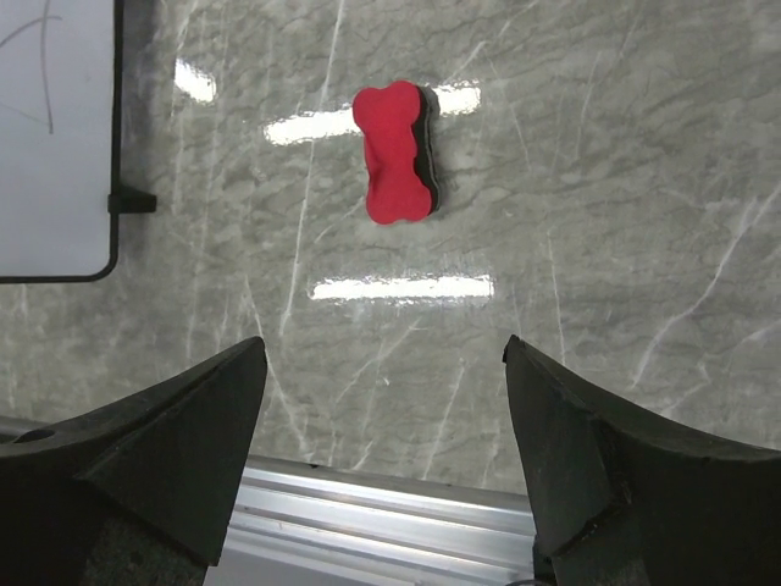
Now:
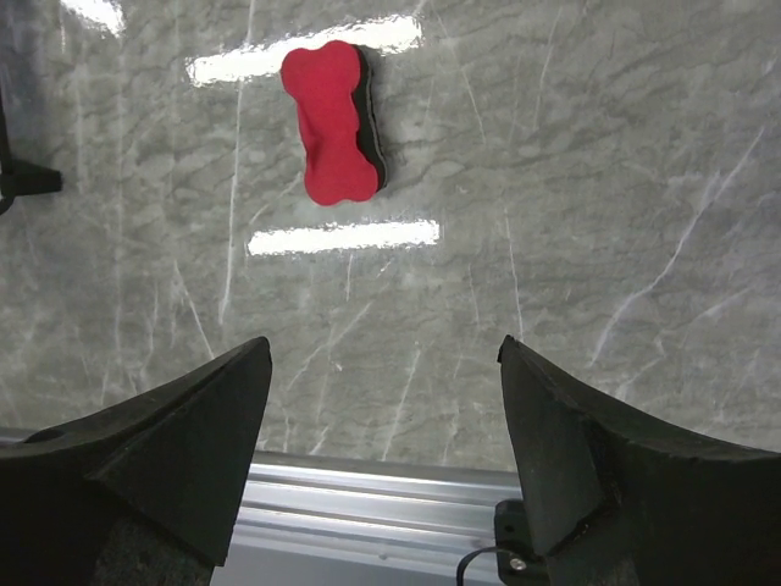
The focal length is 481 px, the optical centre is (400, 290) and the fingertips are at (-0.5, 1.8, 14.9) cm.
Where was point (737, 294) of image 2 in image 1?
out of view
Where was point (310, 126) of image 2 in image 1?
[374, 154]
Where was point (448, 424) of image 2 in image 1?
[489, 444]
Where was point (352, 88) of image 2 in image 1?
[412, 121]
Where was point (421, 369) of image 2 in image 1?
[465, 386]
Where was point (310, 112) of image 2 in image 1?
[375, 142]
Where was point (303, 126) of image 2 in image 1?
[368, 154]
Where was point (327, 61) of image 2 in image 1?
[392, 98]
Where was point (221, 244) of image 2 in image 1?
[288, 261]
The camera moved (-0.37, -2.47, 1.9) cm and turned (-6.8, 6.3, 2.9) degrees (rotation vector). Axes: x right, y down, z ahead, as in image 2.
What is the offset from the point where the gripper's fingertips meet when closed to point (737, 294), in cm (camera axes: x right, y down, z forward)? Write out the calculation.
Match in image 1: out of view, so can't triangulate
Depth ≈ 22.4 cm
Right of the camera ≈ 15.9 cm
Down from the camera ≈ 0.2 cm
Offset = (right, down, depth) − fingertips = (15.9, 0.2, 22.4) − (-0.5, 1.8, 14.9) = (16.4, -1.6, 7.5) cm
If I closed now, would that point be between the fingertips? no
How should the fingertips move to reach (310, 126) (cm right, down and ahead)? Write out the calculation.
Match in image 1: (374, 154)
Lens distortion: small
Corrected for the turn = (374, 154) rotated by (6.8, -6.3, -2.9) degrees = (309, 91)
Disparity in y = 91 − 126 = -35 px
Pixels from centre = 91 − 290 = -199 px
Depth = (focal length × move down − pixels from centre × move ahead) / disparity = (481 × (-2.47) − (-199) × 1.9) / (-35) = (-1188.07 − (-378.1)) / (-35) = -809.97 / (-35) = 23.1 cm
Right of the camera = (x − centre x) × depth / focal length = (310 − 400) × 23.1 / 481 = -4.3 cm
Down from the camera = (y − centre y) × depth / focal length = (126 − 290) × 23.1 / 481 = -7.9 cm
Offset = (right, down, depth) − fingertips = (-4.3, -7.9, 23.1) − (-0.5, 1.8, 14.9) = (-3.8, -9.7, 8.2) cm
If I closed now, would that point be between the fingertips? no
